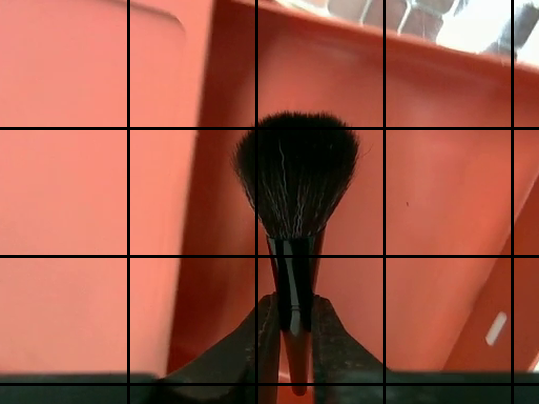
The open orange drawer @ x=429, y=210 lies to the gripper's right.
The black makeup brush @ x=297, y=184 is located 0.063 m from the end effector's fingertips.
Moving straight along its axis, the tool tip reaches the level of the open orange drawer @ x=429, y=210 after 0.051 m.
